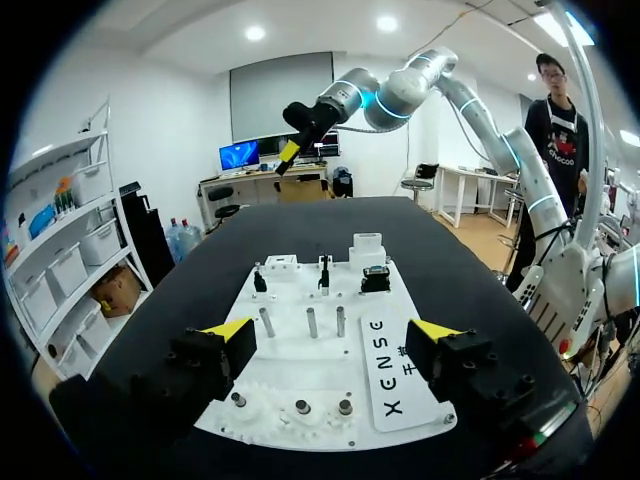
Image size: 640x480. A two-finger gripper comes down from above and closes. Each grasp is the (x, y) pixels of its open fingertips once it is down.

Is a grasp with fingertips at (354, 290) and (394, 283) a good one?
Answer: Yes

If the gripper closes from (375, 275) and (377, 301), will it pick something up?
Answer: Yes

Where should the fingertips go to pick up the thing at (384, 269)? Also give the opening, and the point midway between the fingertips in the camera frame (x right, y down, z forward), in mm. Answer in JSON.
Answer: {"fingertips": [[345, 284], [405, 288]], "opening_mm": 83, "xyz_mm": [62, 58, 280]}

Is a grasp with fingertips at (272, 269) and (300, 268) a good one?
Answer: No

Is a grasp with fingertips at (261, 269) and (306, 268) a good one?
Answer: Yes

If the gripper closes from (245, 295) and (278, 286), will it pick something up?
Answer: Yes

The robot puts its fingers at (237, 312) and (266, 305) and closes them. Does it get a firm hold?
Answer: No

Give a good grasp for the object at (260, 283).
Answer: [[249, 290], [275, 291]]

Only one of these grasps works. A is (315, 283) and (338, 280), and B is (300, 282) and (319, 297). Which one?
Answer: A

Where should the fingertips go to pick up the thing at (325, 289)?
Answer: [[314, 283], [341, 286]]

